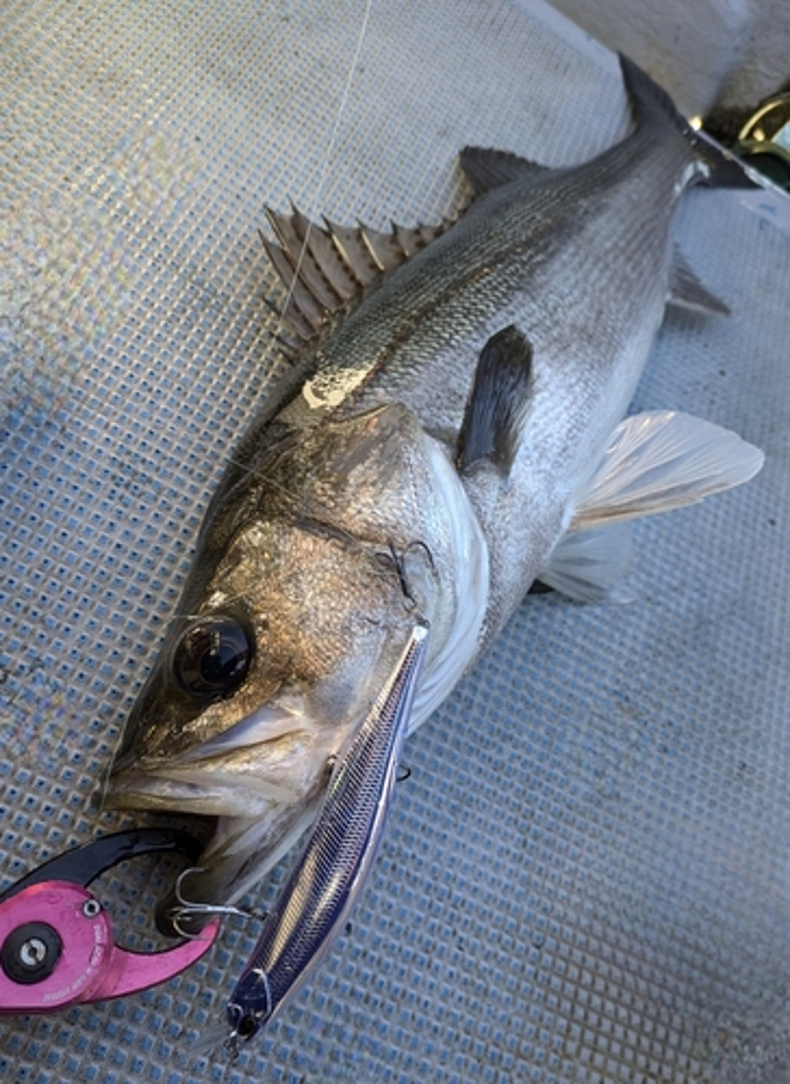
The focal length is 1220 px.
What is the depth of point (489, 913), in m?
0.456
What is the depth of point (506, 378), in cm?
44.6
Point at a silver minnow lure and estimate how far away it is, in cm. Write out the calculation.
Location: (328, 857)
Opposite edges: (233, 1048), (424, 631)
Size in pixels = √((424 - 233)² + (1048 - 631)²) = 459 px
Real size ≈ 12.5 cm
Distance = focal length × real size / size in pixels = 1220 × 12.5 / 459 = 33.2 cm
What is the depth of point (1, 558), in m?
0.455
